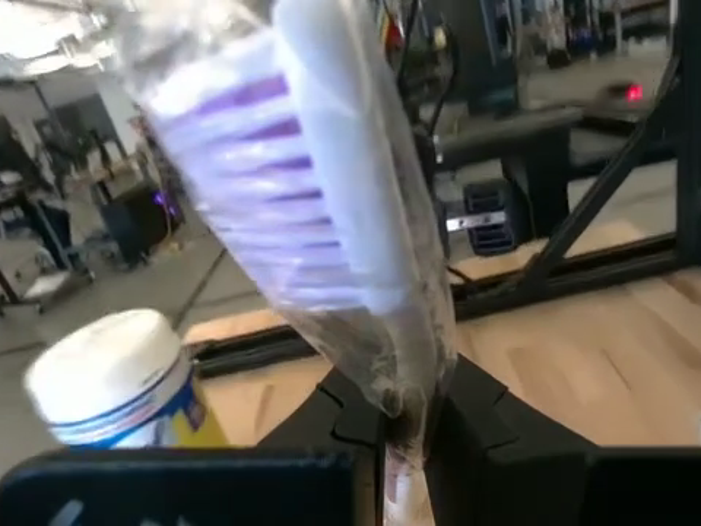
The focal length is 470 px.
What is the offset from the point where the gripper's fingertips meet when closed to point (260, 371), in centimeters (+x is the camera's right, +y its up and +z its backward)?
(-13.8, -13.3, -55.7)

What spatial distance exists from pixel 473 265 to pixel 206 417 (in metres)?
0.466

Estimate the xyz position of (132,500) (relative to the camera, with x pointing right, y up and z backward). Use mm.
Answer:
(-17, -18, -36)

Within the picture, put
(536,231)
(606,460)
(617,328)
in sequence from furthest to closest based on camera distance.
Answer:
(536,231) > (617,328) > (606,460)

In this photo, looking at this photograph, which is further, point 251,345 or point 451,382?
point 251,345

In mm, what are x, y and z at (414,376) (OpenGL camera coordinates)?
(11, -19, -79)

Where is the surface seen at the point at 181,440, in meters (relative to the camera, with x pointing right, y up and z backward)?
(-0.131, -0.138, -0.365)

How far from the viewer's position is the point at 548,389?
1.667ft

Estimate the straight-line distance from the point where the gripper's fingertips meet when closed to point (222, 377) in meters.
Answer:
0.619

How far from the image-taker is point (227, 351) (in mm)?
717

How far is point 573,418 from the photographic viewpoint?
0.465 meters

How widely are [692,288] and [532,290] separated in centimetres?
19.6

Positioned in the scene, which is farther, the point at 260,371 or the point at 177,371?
the point at 260,371

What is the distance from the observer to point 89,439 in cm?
32.8

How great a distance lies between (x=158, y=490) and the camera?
36mm

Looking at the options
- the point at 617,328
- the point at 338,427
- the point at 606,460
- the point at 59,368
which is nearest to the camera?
the point at 606,460

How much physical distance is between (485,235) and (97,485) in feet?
1.338

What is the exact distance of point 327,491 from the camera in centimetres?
3.5

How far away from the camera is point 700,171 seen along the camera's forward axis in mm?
548

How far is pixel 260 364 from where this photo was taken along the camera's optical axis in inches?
26.63

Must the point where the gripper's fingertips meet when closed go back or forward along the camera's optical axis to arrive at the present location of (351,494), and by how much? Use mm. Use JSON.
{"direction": "back", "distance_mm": 73}

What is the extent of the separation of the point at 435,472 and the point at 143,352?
30.9 centimetres

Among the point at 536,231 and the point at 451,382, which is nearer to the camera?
the point at 451,382

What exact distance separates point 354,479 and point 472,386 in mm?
47

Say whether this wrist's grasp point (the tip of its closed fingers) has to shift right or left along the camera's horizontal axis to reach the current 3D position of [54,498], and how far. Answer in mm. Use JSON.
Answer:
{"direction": "left", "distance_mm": 34}

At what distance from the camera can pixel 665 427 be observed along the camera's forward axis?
429 mm
